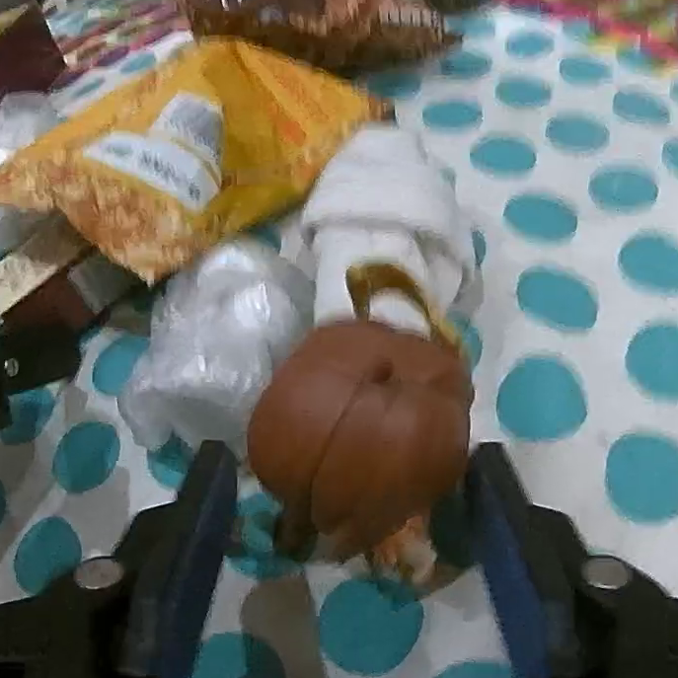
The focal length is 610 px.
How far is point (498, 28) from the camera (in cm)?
27.1
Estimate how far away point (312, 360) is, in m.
0.105
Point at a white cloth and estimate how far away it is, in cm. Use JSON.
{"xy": [381, 204], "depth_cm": 14.9}
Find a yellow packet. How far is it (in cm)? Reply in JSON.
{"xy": [222, 137], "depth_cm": 17.9}
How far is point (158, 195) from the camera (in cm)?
15.4
